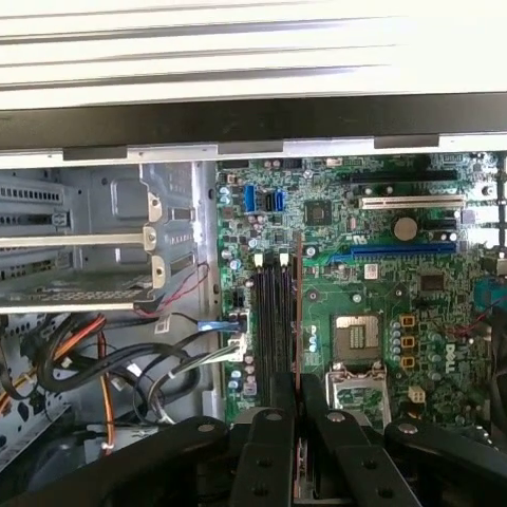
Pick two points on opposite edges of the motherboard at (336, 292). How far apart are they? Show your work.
Actual size ≈ 22.1 cm
Endpoints: (223, 295), (473, 290)
Size in the image = √((473 − 223)² + (295 − 290)²) = 250 px
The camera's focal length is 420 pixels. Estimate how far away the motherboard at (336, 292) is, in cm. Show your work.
Depth = focal length × actual size / size in the image = 420 × 22.1 / 250 = 37.1 cm
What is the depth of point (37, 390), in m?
0.34
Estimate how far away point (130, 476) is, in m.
0.09
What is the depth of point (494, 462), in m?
0.09
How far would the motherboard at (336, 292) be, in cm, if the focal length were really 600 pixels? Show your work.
Depth = focal length × actual size / size in the image = 600 × 22.1 / 250 = 53.0 cm
